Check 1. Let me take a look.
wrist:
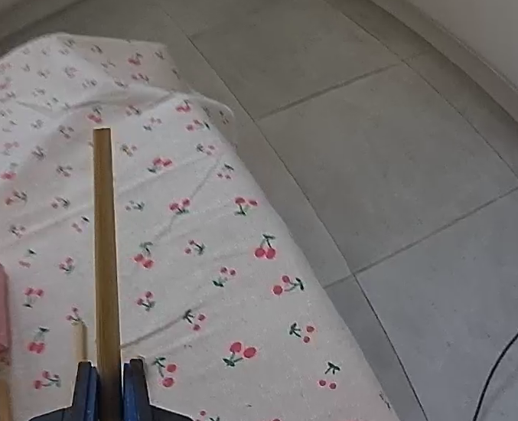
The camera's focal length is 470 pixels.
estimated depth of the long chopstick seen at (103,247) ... 12.9 cm
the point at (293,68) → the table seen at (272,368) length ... 64.6 cm
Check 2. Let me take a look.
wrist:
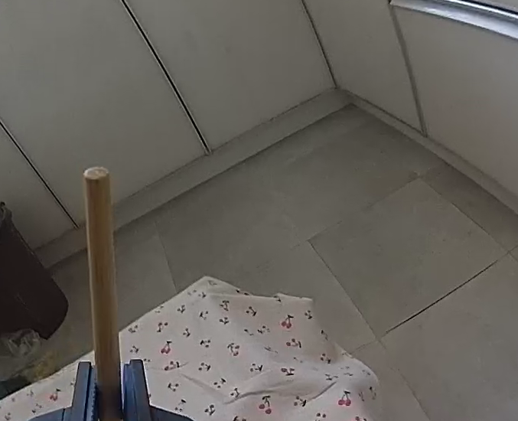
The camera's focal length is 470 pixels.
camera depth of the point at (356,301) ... 82.1 cm
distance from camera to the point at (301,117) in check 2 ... 129.5 cm
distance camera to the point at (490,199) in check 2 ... 88.3 cm
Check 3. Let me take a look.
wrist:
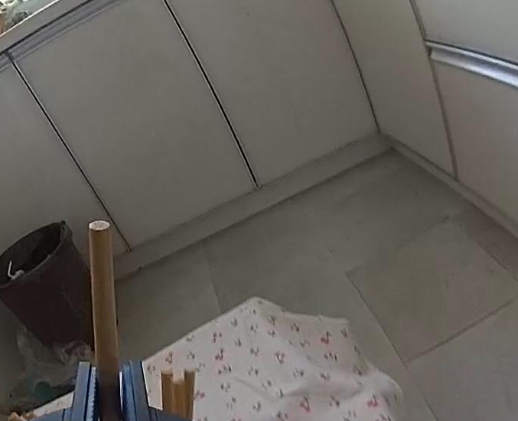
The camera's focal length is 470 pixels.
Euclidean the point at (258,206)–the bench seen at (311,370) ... 87.7 cm
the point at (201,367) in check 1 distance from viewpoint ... 24.2 cm
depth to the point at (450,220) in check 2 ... 88.4 cm
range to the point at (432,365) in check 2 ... 67.1 cm
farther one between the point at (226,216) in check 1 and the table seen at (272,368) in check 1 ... the point at (226,216) in check 1
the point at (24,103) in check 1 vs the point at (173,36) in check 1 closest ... the point at (24,103) in check 1
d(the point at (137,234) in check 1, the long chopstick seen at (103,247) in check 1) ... 17.5 cm
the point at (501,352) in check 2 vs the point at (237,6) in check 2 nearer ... the point at (501,352) in check 2
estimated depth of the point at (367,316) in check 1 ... 52.3 cm
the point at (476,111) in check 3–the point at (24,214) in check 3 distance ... 113.5 cm
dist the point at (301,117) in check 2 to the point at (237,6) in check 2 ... 35.4 cm
